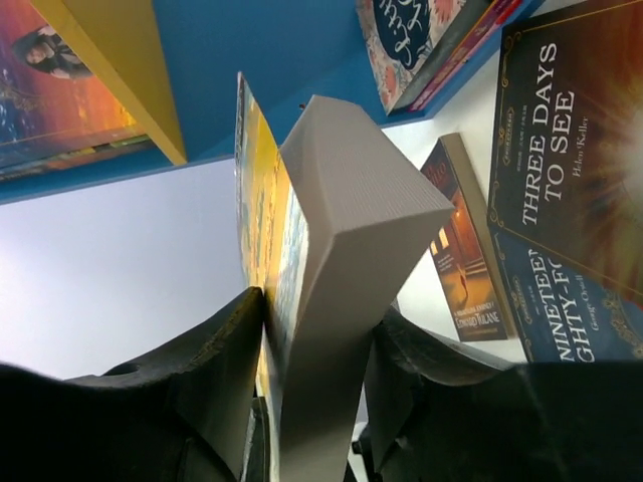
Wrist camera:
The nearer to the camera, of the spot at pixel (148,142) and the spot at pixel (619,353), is the spot at pixel (619,353).
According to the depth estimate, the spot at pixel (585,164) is 21 cm from the camera.
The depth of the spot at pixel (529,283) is 29 cm.
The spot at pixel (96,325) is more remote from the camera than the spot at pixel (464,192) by 31 cm.
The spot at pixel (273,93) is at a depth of 39 cm.
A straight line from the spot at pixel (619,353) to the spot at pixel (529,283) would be 8 cm long.
